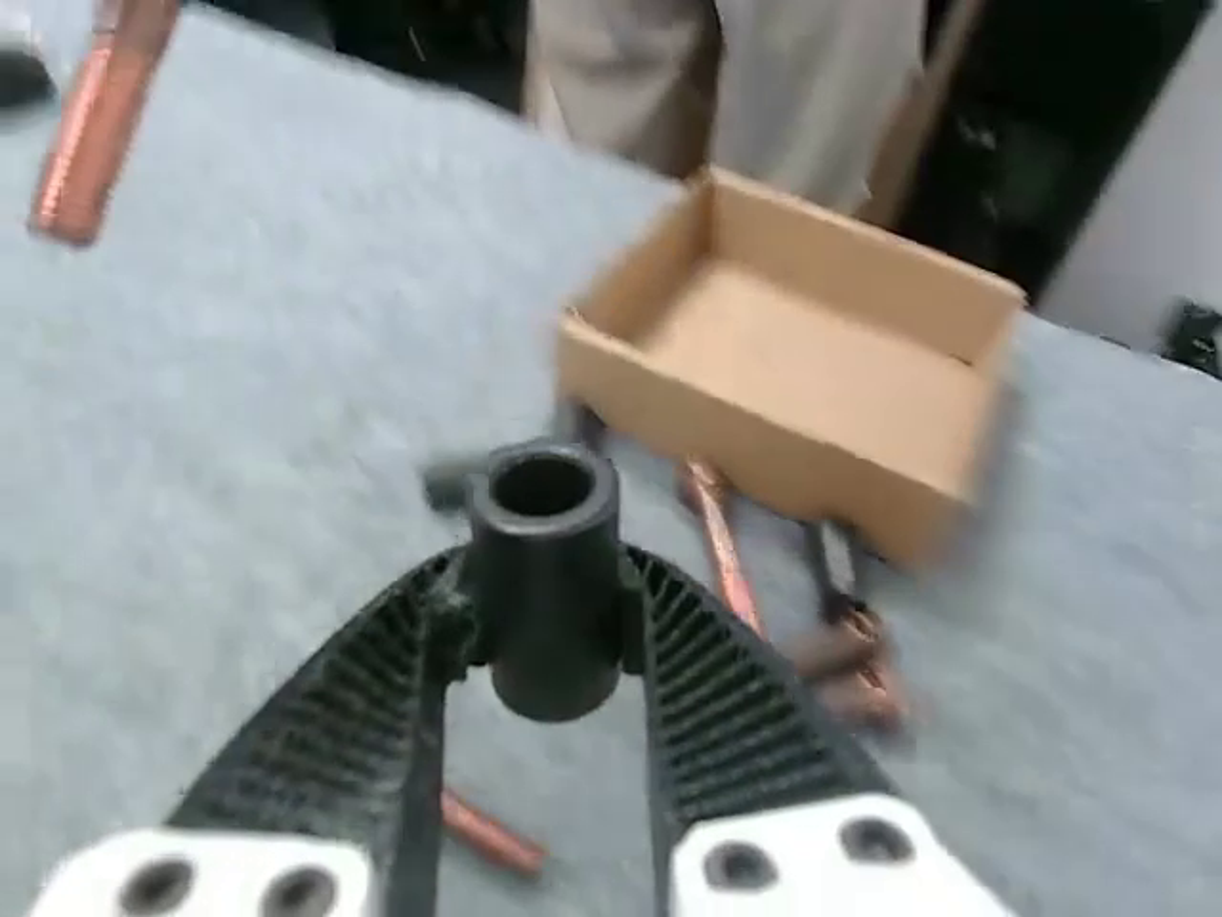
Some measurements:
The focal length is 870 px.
Query: 7 centimeters of clearance, enough for the cardboard box at pixel (783,342)? (Y/N)
Result: N
Query: What's the camera depth reading for the cardboard box at pixel (783,342)? Answer in cm.
Result: 38.9
